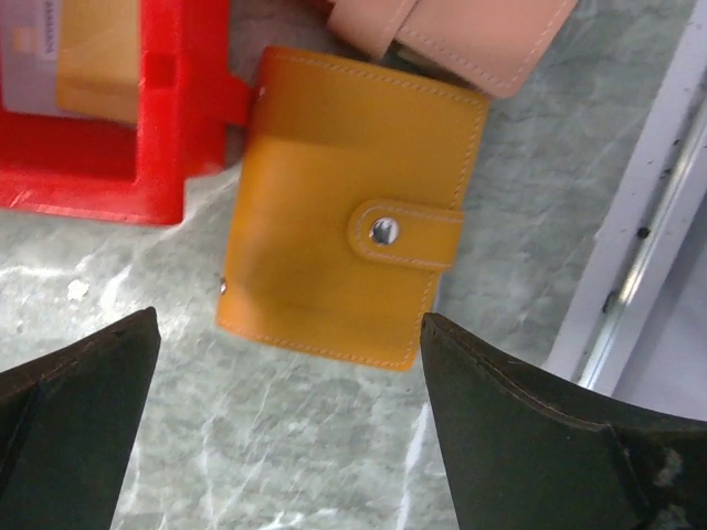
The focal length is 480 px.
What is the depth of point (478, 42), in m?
0.15
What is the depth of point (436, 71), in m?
0.17
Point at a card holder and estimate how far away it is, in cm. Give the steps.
Pixel: (366, 131)
Edges: (316, 353), (378, 66)
Apparent size = √((378 - 316)² + (353 - 66)²) = 294 px
True size ≈ 10.2 cm
Depth = focal length · true size / apparent size = 480 · 10.2 / 294 = 16.7 cm
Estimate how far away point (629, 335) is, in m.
0.20
